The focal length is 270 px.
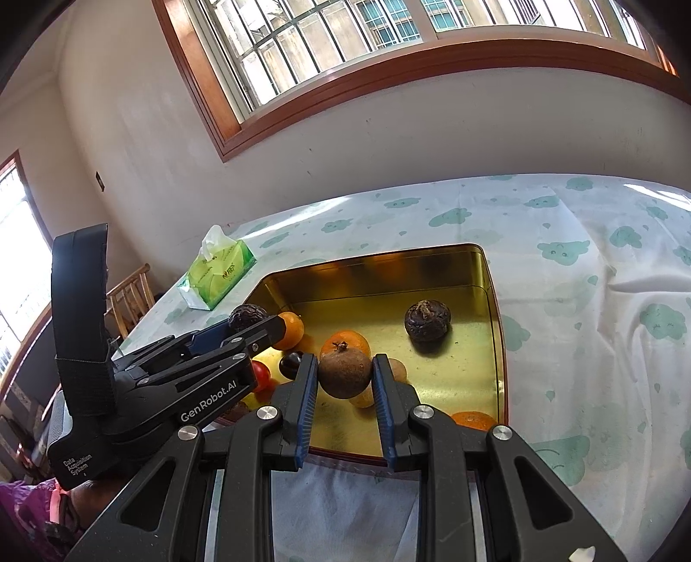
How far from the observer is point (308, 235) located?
1.576 feet

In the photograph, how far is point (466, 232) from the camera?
0.308 metres

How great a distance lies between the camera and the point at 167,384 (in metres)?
0.096

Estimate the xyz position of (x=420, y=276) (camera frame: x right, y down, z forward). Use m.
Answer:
(0.072, -0.017, 0.243)

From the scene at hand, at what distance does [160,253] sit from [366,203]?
1822 mm

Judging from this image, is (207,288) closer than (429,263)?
No

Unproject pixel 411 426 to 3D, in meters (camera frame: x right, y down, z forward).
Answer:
(0.021, 0.041, 0.074)

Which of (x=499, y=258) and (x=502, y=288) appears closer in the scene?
(x=502, y=288)

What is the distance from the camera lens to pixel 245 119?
785 mm

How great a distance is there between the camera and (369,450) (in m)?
0.156

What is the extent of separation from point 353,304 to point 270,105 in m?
0.775

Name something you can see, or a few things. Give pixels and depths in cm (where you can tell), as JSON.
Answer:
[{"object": "green tissue pack", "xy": [217, 272], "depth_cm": 40.6}, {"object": "gold tin tray", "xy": [493, 328]}, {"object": "brown round fruit", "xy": [345, 373], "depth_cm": 11.0}, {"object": "wooden chair", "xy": [129, 299], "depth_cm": 105.4}]

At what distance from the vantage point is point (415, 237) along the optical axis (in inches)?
13.48

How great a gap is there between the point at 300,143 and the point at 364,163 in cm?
19.6

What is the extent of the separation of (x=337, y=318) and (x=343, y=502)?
0.581 feet

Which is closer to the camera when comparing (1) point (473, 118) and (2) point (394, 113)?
(1) point (473, 118)

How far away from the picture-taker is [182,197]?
3.467ft

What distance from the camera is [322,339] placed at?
0.258m
